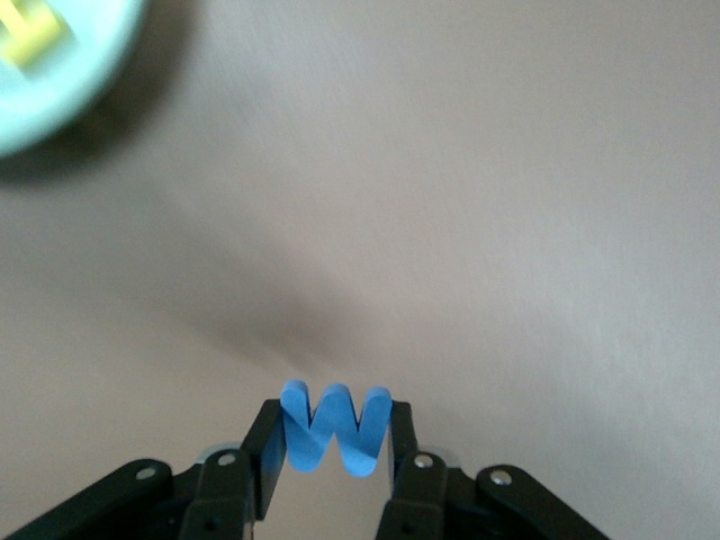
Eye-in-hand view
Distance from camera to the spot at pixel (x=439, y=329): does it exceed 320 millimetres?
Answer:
No
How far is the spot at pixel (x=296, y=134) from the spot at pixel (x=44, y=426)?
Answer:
205 millimetres
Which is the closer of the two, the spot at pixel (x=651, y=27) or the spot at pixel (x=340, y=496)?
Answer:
The spot at pixel (x=651, y=27)
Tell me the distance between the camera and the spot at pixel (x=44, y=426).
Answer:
232 millimetres
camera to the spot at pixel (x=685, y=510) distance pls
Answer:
225 millimetres
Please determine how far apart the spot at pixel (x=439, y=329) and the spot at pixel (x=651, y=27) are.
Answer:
163 millimetres
